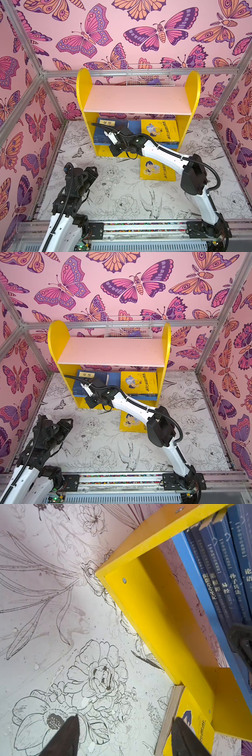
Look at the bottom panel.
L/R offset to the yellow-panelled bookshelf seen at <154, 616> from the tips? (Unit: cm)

6.6 centimeters to the right

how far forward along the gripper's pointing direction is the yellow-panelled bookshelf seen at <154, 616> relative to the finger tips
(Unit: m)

approximately 0.268 meters

